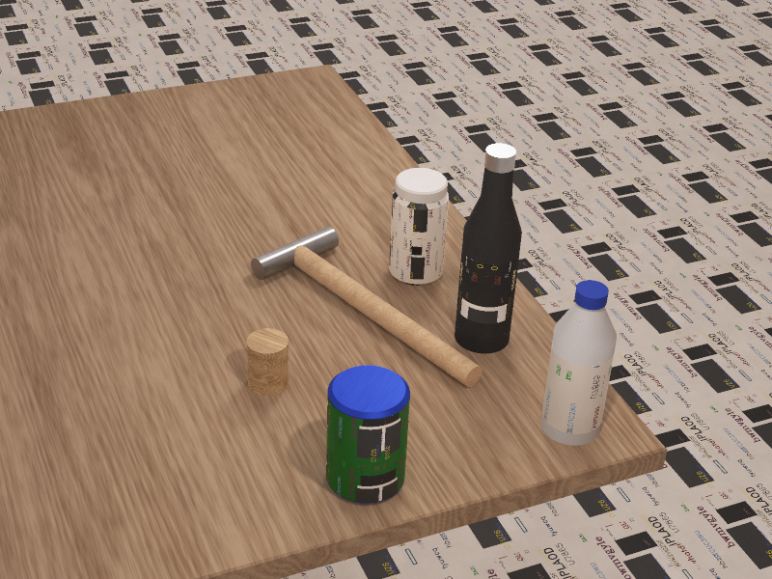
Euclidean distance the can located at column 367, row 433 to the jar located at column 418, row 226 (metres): 0.36
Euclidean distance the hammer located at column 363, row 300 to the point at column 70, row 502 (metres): 0.40
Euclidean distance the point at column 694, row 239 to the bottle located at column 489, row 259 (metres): 1.85
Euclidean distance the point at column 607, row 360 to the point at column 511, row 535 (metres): 1.08
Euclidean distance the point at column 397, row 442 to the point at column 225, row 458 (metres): 0.18
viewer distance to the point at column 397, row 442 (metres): 1.13
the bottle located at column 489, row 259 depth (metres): 1.28
